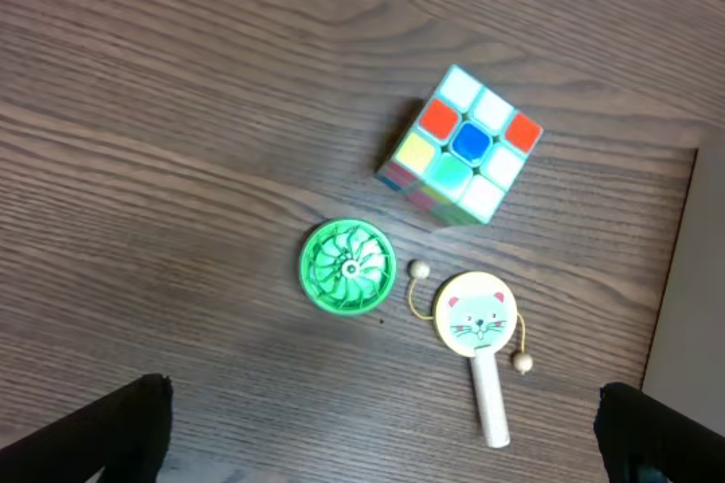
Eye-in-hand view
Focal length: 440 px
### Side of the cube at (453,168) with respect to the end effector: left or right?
Should be right.

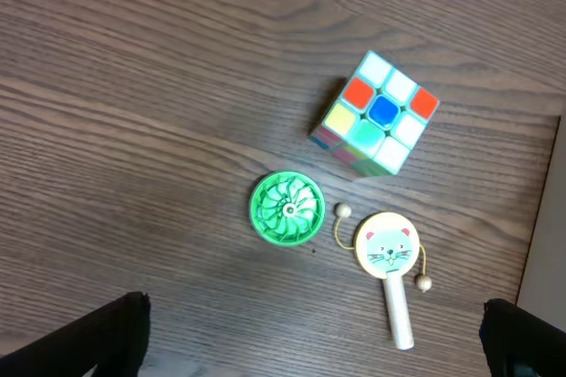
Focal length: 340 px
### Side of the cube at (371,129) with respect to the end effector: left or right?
Should be right.

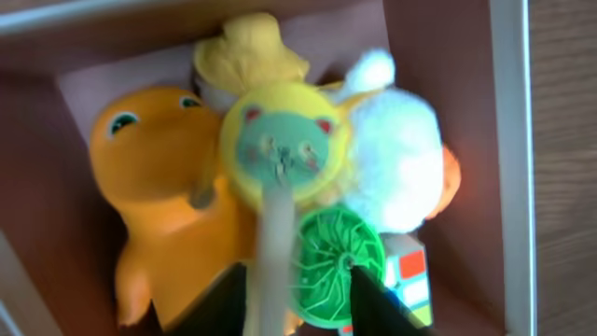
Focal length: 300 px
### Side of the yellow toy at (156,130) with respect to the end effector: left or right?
Should be left.

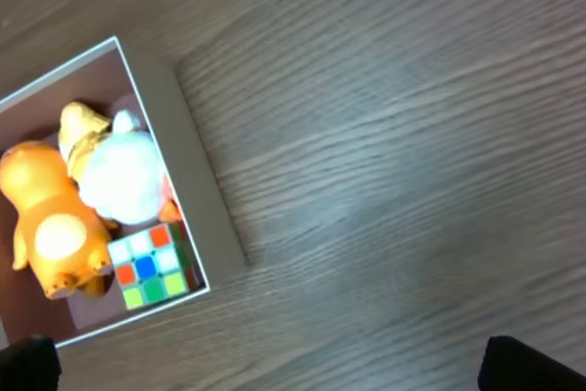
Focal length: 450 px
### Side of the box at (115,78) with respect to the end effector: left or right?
Should be left.

